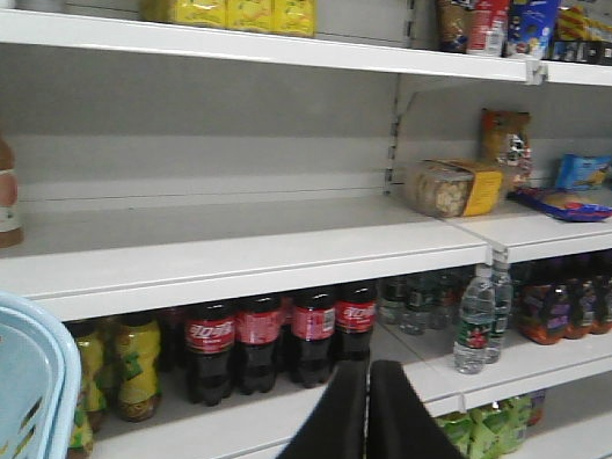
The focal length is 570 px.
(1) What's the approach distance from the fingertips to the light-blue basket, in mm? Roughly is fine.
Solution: 170 mm.
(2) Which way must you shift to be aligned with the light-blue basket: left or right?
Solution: Left.
